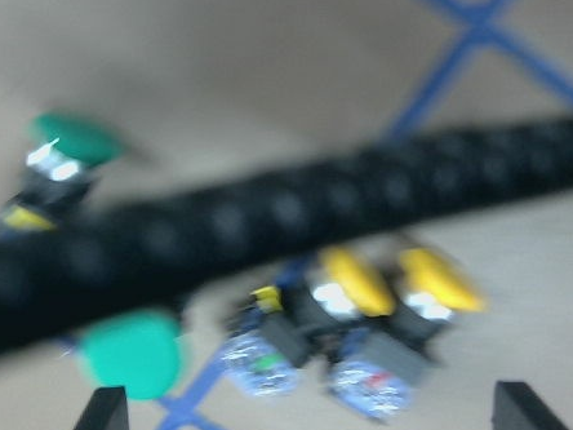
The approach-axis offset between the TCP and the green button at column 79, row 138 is 88 millimetres.
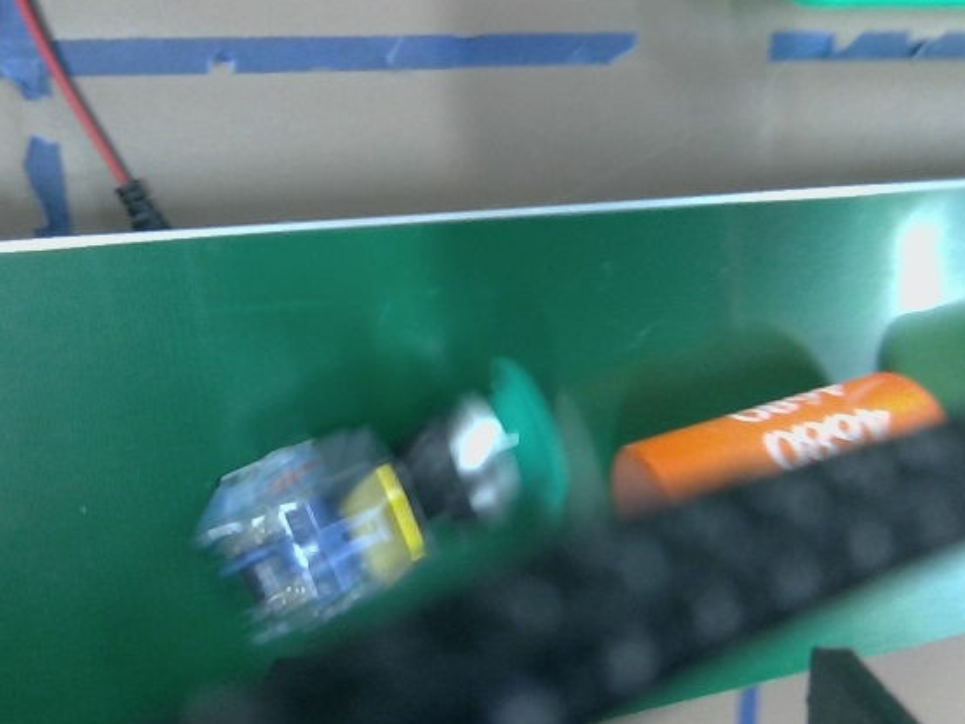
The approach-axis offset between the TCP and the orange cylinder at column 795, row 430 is 66 millimetres.
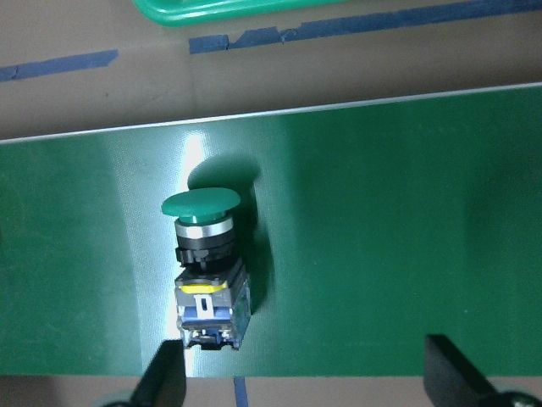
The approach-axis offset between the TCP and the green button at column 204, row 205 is 26 millimetres.
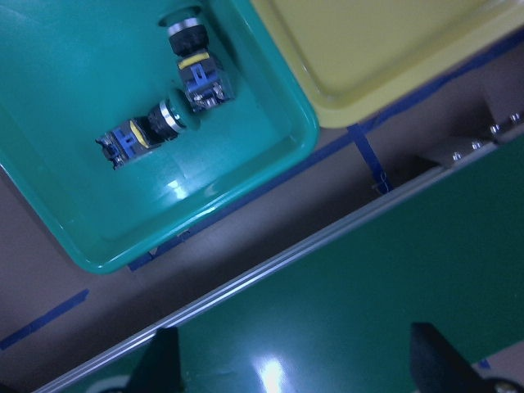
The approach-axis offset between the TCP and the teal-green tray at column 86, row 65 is 181 millimetres.
